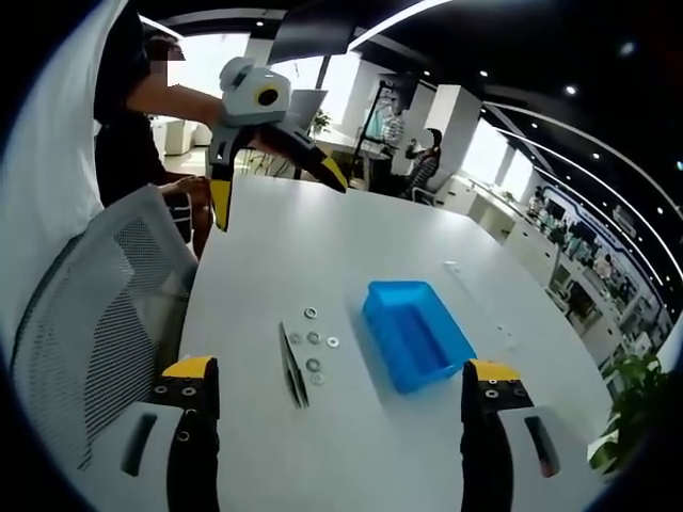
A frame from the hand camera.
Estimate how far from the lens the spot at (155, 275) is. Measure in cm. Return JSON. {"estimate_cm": 23.7}
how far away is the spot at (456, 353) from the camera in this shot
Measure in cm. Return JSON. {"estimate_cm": 29.1}
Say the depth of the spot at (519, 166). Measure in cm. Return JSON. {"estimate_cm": 421.9}
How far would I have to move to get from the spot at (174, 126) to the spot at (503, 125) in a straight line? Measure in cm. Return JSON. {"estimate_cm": 676.5}
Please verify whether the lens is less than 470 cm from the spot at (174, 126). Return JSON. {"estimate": true}
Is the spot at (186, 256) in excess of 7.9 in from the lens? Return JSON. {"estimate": true}
